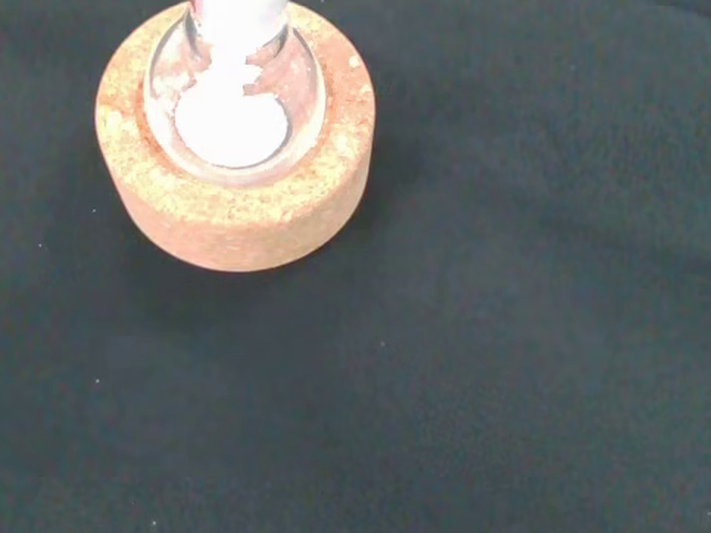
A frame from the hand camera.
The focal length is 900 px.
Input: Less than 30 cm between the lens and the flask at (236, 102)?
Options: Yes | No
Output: Yes
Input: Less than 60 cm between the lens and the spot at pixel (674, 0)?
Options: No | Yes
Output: Yes
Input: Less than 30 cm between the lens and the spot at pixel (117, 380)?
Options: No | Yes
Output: Yes
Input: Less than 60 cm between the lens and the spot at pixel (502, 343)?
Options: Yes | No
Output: Yes
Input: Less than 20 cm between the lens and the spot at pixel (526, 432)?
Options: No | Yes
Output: No
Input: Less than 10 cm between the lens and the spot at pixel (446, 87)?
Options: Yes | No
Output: No
